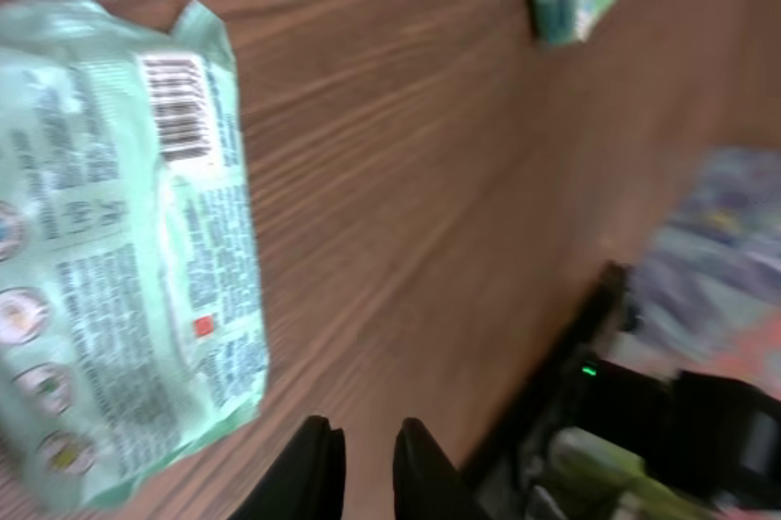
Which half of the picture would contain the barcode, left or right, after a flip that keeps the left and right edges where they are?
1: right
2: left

2: left

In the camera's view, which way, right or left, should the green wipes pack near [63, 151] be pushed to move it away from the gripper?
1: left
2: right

1: left

